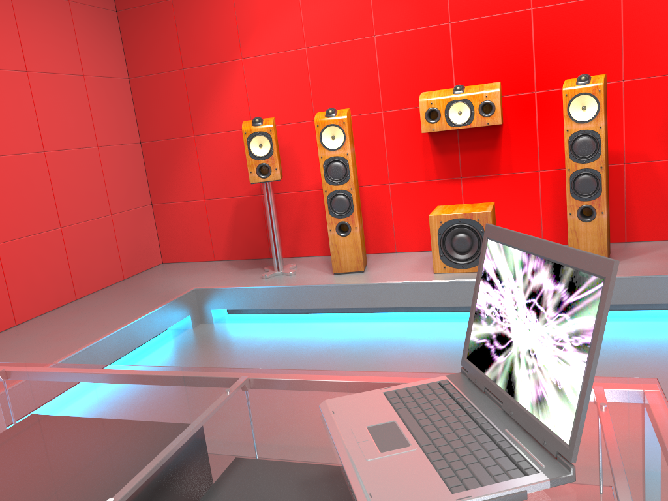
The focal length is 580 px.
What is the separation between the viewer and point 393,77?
3908 millimetres

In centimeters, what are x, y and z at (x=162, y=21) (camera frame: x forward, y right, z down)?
(434, -129, -172)

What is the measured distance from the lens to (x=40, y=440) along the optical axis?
1030 mm

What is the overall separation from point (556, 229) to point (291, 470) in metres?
3.36

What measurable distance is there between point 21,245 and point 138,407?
287cm

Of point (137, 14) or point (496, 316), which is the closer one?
point (496, 316)

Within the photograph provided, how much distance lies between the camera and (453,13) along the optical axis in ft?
12.1

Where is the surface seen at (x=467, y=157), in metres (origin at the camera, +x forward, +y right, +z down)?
(3.88, 0.89, -0.62)

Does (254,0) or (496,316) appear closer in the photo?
(496,316)

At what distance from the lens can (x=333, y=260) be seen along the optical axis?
3739 mm

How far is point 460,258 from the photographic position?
3426mm

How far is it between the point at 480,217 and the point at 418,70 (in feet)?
3.81

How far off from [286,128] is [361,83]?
644mm

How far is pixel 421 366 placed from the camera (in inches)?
110

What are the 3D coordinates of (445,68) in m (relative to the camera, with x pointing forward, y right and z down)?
(3.79, 0.73, -1.19)

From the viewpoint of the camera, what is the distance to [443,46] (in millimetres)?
3765

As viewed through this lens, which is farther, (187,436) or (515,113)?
(515,113)

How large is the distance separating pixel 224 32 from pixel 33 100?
1.38m

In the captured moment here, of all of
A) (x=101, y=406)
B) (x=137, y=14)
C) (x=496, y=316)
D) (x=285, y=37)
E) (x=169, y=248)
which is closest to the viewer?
(x=496, y=316)

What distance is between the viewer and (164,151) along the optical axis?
4596mm

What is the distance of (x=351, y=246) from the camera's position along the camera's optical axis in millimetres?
3703

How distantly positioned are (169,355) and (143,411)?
7.83ft

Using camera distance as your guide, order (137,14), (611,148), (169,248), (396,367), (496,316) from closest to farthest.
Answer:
(496,316)
(396,367)
(611,148)
(137,14)
(169,248)
